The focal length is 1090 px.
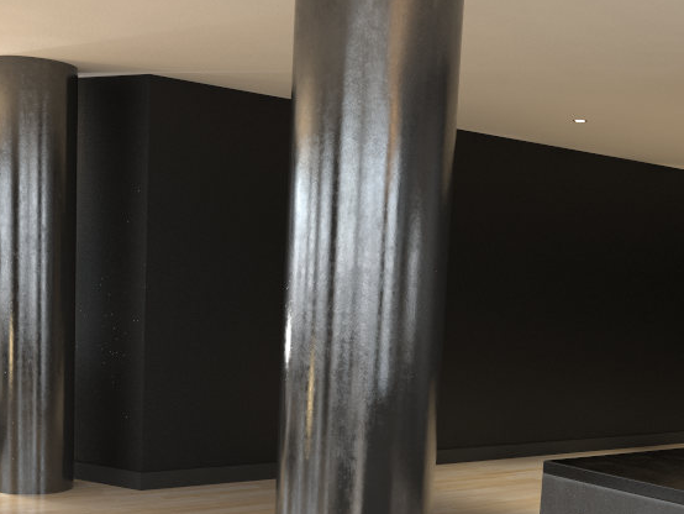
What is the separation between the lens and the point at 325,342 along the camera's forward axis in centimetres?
361

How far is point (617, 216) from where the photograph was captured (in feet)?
33.7

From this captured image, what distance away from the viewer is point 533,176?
9.57 metres

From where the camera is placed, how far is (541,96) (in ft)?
24.1

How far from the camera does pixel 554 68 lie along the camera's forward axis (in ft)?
21.0

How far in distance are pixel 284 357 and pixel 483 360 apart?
5.65 meters

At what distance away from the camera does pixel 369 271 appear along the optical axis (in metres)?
3.59

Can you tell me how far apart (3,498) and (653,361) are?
651 cm

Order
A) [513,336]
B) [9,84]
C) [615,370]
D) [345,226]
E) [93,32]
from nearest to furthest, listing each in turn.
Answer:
[345,226], [93,32], [9,84], [513,336], [615,370]

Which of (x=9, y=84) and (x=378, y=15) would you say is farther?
(x=9, y=84)

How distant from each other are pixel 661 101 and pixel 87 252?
3.95 meters

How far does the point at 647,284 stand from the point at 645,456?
8.01 meters

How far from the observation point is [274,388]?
7982 mm

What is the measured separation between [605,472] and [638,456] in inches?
13.0

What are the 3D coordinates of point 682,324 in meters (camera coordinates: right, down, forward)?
(3.43, 0.67, 10.93)

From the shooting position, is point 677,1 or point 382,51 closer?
point 382,51

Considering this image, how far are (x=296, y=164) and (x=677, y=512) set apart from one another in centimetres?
188

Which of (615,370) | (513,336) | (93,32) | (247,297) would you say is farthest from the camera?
(615,370)

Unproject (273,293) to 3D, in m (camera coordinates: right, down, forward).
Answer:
(-0.49, 0.27, 7.97)

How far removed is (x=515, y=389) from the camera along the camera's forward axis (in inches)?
374

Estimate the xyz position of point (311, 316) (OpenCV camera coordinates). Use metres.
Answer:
(-0.10, 0.20, 3.65)

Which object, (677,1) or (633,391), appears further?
(633,391)

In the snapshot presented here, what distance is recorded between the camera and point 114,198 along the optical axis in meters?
7.52
